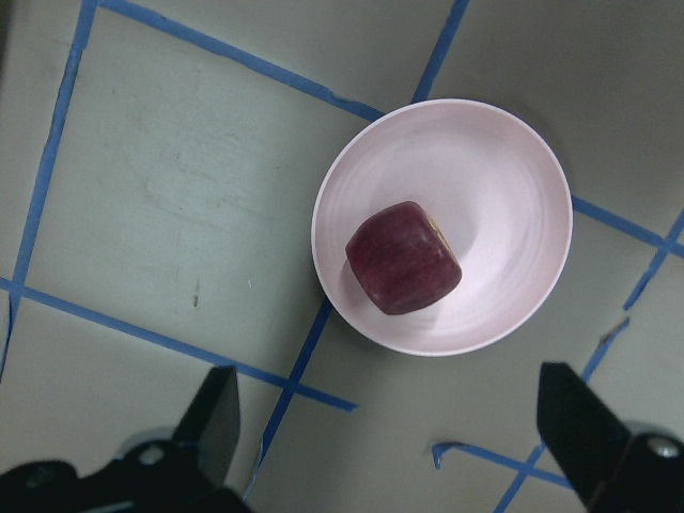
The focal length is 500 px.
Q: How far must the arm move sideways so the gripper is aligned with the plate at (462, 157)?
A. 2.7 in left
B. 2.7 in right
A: B
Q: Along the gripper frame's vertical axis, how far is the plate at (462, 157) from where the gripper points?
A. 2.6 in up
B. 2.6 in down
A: A
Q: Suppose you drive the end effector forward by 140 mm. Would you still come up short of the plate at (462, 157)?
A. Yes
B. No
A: A
